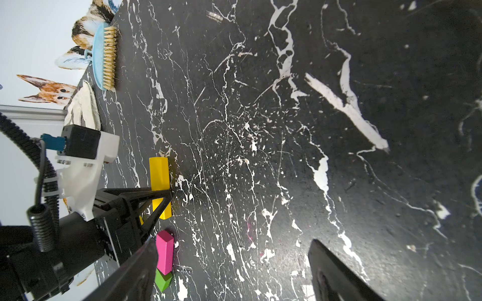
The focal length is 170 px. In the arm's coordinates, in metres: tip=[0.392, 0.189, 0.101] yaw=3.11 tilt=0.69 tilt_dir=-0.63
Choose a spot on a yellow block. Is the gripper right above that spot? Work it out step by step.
Yellow block: pixel (158, 162)
Spot straight below the gripper: (285, 199)
Gap right in the picture ≈ -0.189 m
Gap up in the picture ≈ 0.020 m
Picture right, in the arm's axes = (cos(yaw), sin(yaw)) = (cos(3.11), sin(3.11)) = (-1.000, 0.032)
Picture up, in the arm's axes = (-sin(yaw), cos(yaw)) = (-0.032, -1.000)
Move = gap right × picture right + gap up × picture up = -0.189 × (-1.000, 0.032) + 0.020 × (-0.032, -1.000) = (0.188, -0.026) m
New position = tip + move = (0.392, 0.189) + (0.188, -0.026) = (0.580, 0.163) m
Length of the move = √(0.188² + (-0.026)²) = 0.190 m
Lined up (within 0.02 m)? 0.190 ≥ 0.02, so no
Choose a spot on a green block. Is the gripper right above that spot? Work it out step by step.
Green block: pixel (163, 280)
Spot straight below the gripper: (285, 199)
Gap right in the picture ≈ -0.195 m
Gap up in the picture ≈ -0.168 m
Picture right, in the arm's axes = (cos(yaw), sin(yaw)) = (cos(3.11), sin(3.11)) = (-1.000, 0.032)
Picture up, in the arm's axes = (-sin(yaw), cos(yaw)) = (-0.032, -1.000)
Move = gap right × picture right + gap up × picture up = -0.195 × (-1.000, 0.032) + (-0.168) × (-0.032, -1.000) = (0.200, 0.162) m
New position = tip + move = (0.392, 0.189) + (0.200, 0.162) = (0.592, 0.351) m
Length of the move = √(0.200² + 0.162²) = 0.257 m
Lined up (within 0.02 m)? 0.257 ≥ 0.02, so no
